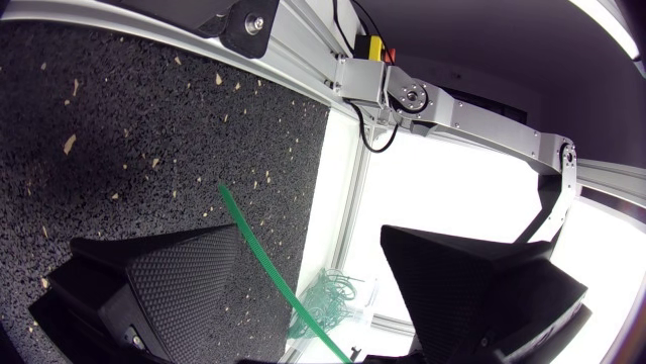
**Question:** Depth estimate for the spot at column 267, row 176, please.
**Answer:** Around 23cm

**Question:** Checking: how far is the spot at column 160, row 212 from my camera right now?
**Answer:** Around 12cm

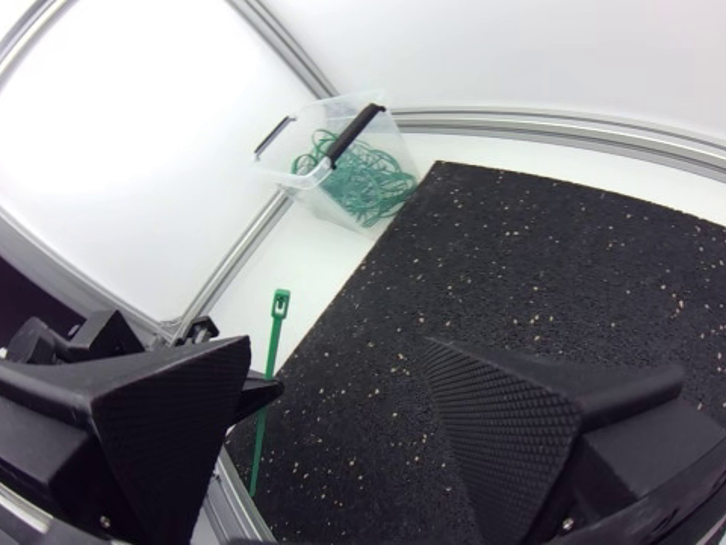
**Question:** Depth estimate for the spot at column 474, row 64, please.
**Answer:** Around 46cm

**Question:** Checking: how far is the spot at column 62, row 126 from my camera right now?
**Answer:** Around 46cm

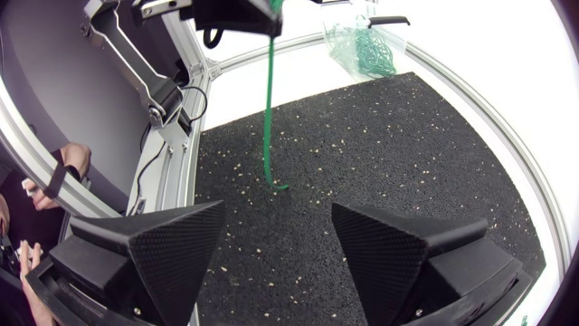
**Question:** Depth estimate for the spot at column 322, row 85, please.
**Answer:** Around 51cm

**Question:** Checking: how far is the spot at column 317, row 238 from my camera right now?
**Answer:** Around 26cm

